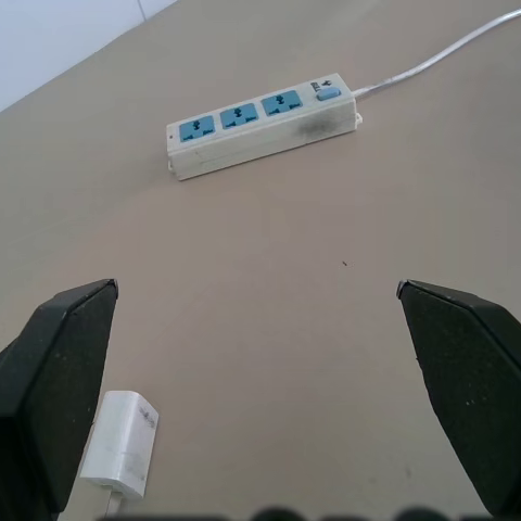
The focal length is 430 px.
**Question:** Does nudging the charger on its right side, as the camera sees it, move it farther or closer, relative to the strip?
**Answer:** Farther

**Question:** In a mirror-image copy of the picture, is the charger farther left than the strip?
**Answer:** No

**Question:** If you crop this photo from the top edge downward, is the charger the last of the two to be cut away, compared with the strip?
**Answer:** Yes

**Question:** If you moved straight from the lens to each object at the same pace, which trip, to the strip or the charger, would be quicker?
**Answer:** The charger

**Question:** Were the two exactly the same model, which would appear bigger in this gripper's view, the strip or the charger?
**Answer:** The charger

